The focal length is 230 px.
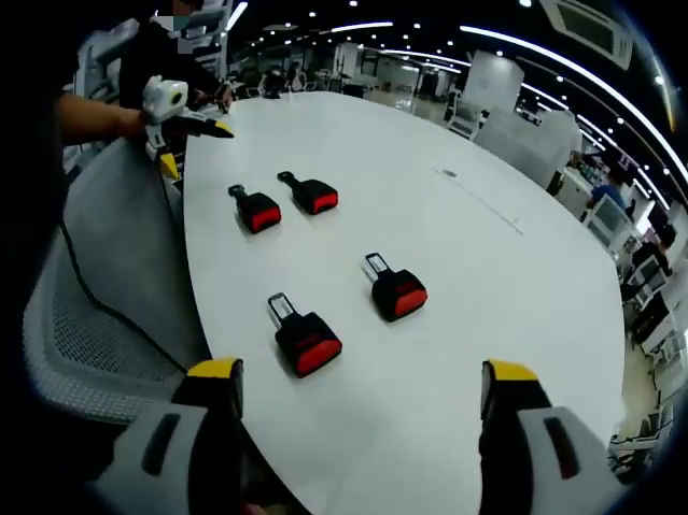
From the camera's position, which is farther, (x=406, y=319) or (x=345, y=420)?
(x=406, y=319)

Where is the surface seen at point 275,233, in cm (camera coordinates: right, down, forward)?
(-9.6, -3.3, 30.6)

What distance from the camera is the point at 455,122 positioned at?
2401mm

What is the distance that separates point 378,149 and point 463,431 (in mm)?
634

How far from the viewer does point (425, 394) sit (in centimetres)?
17.9

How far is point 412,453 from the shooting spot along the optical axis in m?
0.138

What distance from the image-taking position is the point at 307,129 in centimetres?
66.7

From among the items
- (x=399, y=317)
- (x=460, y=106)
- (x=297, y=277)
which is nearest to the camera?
(x=399, y=317)

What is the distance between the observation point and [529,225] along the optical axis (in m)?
0.431

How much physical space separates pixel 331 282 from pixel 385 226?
0.443 feet

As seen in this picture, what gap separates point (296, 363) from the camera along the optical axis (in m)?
0.174

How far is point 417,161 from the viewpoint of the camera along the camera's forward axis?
1.820 ft

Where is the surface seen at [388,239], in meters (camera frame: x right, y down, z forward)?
(0.063, -0.026, 0.319)

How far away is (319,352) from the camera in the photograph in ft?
0.593

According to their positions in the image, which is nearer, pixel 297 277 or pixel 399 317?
pixel 399 317

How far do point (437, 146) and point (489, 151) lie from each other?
18.67 inches

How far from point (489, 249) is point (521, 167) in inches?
34.43

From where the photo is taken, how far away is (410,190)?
0.429 meters

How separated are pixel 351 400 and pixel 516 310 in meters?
0.261

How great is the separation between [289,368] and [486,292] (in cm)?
26.7

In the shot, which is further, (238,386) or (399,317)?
(399,317)

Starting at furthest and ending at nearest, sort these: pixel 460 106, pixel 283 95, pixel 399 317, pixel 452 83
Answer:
pixel 452 83, pixel 460 106, pixel 283 95, pixel 399 317

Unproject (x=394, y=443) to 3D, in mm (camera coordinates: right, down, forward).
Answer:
(43, 162, 146)
